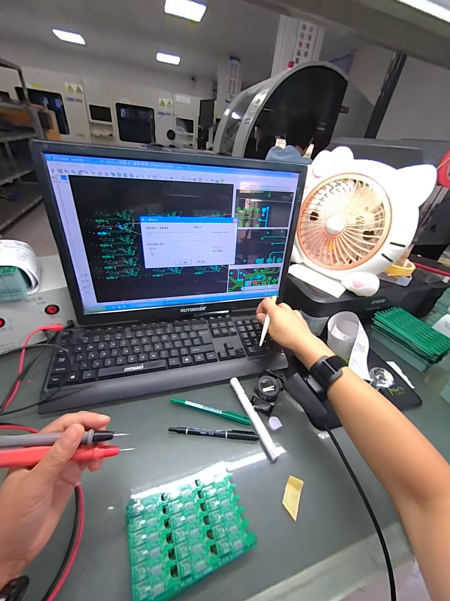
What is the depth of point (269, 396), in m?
0.380
